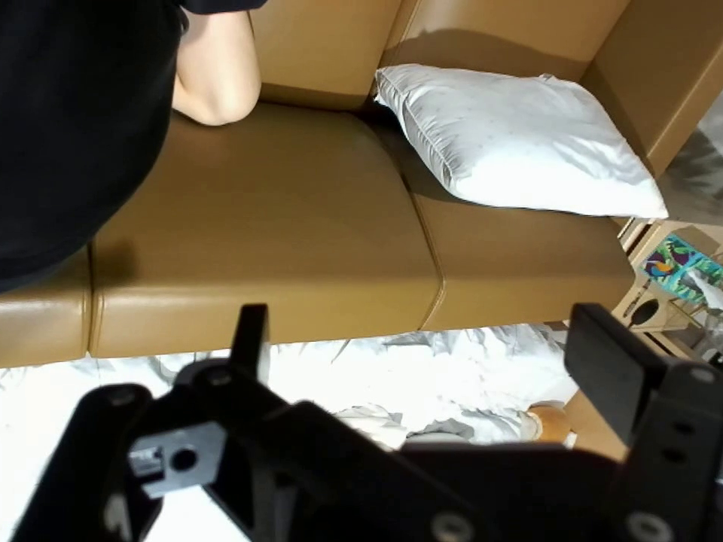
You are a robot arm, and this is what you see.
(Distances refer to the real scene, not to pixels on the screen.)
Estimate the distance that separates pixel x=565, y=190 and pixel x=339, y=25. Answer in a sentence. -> Measured point to point, pixel x=565, y=190 and pixel x=339, y=25 are 545 mm apart.
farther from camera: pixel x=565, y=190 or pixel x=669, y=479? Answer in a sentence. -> Of pixel x=565, y=190 and pixel x=669, y=479, the camera is farther from pixel x=565, y=190.
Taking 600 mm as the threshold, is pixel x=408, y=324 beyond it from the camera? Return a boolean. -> True
